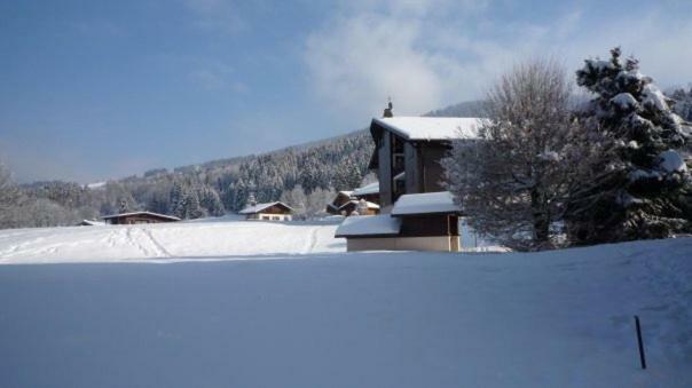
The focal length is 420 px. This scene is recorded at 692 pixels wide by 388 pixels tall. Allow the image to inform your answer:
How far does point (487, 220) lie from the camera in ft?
56.7

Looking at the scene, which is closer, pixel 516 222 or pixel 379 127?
pixel 516 222

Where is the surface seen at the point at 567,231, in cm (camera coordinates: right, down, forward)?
(914, 156, 1716)

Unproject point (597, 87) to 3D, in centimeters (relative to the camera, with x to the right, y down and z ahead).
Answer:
(1044, -442, 1728)

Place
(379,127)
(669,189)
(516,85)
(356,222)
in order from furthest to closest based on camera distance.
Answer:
(379,127) → (356,222) → (516,85) → (669,189)

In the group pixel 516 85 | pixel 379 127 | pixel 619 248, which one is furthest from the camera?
pixel 379 127

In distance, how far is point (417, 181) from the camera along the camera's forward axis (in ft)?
97.6

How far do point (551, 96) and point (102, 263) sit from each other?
62.0 ft

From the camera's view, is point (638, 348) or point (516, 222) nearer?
point (638, 348)

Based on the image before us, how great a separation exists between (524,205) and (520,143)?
8.31 ft

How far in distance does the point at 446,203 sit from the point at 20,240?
4024 cm

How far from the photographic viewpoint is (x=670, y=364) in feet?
18.6

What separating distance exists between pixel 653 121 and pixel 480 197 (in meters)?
7.24

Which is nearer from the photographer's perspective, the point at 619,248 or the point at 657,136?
the point at 619,248

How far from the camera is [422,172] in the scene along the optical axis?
29406mm

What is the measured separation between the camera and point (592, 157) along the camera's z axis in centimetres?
1578

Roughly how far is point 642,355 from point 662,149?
13.9 meters

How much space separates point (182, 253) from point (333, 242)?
47.1ft

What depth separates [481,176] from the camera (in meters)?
17.4

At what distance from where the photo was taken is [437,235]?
24625 millimetres

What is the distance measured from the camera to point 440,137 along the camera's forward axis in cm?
2900

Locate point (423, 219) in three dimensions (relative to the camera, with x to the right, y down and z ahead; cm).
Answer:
(464, 151, 2497)

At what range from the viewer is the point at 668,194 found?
15.8m
